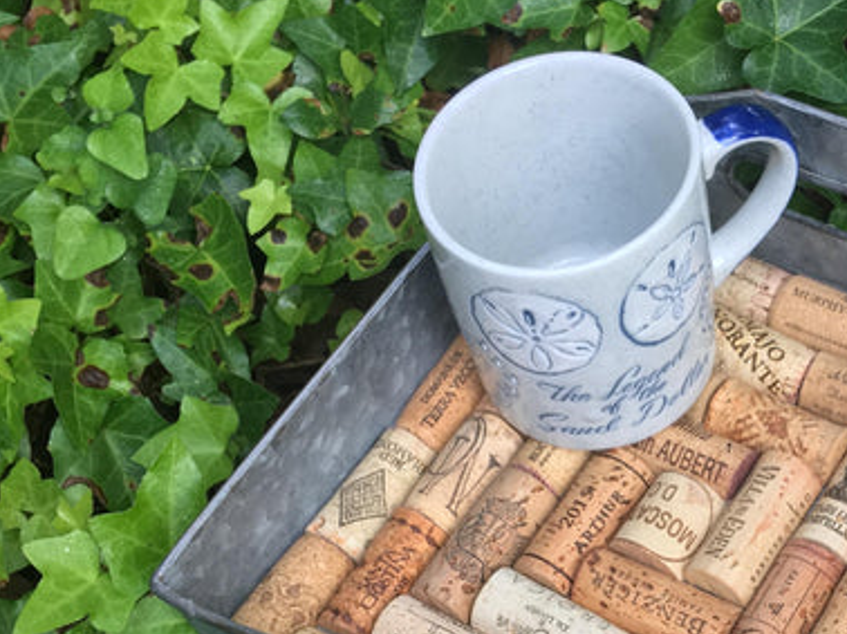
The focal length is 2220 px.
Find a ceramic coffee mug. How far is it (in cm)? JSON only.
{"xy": [590, 240], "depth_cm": 69.3}
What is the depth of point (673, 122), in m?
0.643
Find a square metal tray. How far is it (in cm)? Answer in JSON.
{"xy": [415, 334], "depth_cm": 68.8}
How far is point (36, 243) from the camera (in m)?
0.704
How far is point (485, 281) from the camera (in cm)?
61.3
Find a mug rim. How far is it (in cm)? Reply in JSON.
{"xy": [520, 72], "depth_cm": 64.5}
